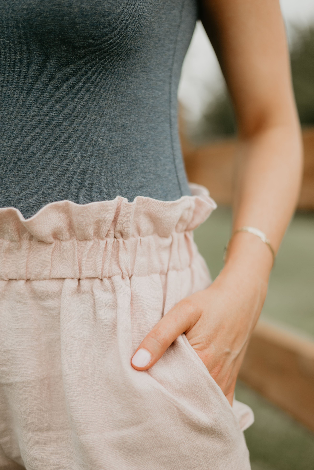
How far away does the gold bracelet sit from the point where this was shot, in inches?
Approx. 19.6 inches

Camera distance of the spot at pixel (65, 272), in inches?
Approx. 16.2 inches

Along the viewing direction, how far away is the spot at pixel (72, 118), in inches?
Approx. 16.5 inches

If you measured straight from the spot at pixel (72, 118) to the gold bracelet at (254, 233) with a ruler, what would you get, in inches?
Approx. 8.6 inches

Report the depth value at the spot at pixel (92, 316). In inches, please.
Approx. 16.1 inches

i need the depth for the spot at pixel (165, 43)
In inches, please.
Approx. 17.7 inches

